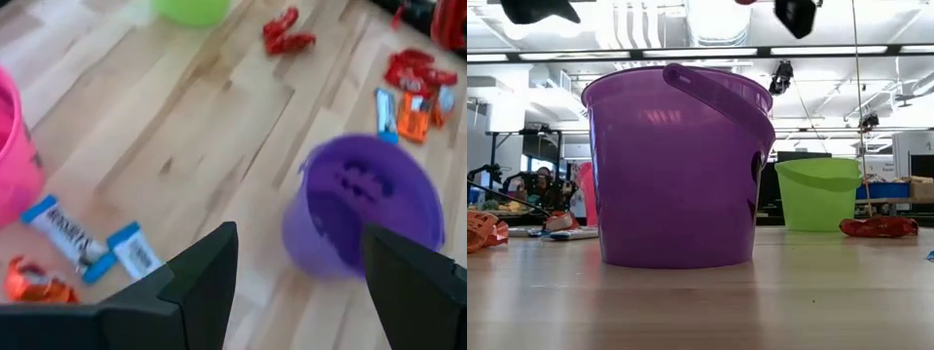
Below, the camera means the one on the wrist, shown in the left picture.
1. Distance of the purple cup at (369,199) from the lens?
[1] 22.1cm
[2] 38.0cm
2
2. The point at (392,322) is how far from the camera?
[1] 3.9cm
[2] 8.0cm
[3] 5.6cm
2
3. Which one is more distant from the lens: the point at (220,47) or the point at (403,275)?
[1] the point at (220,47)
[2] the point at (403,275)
1
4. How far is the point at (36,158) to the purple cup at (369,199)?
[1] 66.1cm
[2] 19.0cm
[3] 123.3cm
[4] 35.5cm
4
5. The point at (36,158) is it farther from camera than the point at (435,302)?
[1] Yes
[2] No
1
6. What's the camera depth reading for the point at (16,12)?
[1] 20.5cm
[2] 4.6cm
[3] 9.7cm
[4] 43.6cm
4
